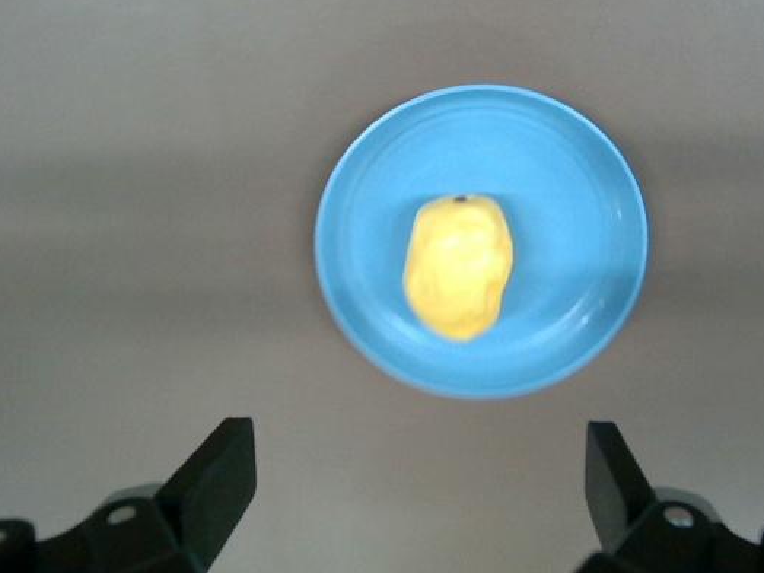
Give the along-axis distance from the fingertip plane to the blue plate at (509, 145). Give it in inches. Approx. 7.2 in.
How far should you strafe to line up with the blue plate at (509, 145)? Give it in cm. It comes to 4.0 cm right.
